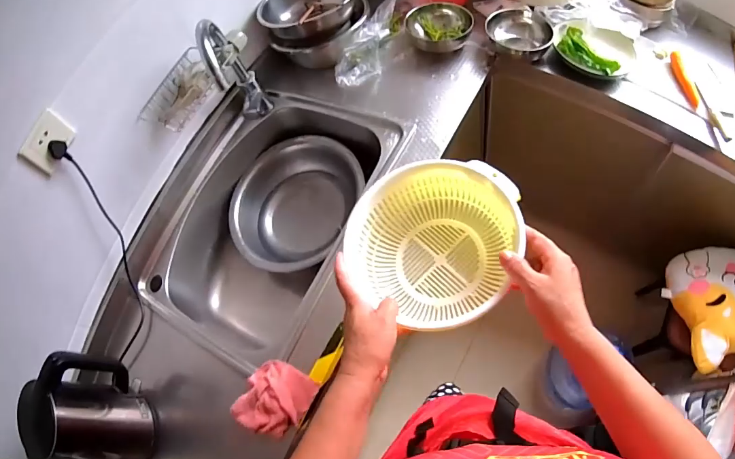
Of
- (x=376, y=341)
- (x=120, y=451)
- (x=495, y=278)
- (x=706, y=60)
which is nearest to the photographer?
(x=376, y=341)

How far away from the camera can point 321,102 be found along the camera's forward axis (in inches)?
35.55

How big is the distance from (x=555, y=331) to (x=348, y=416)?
220 millimetres

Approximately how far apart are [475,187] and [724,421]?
0.56m

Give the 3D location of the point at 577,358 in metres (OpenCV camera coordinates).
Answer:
(0.198, 0.120, 0.348)

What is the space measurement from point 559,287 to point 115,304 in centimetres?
86.0

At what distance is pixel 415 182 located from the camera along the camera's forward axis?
55.1cm

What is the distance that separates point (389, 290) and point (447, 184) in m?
0.16

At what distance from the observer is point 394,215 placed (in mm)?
564

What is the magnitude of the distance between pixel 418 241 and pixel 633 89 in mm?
651

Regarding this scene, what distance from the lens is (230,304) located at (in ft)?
3.13

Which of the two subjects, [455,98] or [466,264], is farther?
[455,98]

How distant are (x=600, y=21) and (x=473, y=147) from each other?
1.796ft

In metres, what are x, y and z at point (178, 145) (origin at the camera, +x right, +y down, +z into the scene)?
(-0.413, -0.191, 0.838)

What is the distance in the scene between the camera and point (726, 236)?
937mm

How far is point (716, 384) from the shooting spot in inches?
24.00

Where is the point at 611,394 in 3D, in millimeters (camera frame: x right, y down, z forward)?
(226, 150, 320)

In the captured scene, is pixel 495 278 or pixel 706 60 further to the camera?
pixel 706 60

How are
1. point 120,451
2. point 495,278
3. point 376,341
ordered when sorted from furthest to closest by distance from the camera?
point 120,451
point 495,278
point 376,341

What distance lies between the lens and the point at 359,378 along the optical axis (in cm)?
39.6

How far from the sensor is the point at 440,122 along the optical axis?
807mm

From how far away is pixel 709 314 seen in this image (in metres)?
0.73
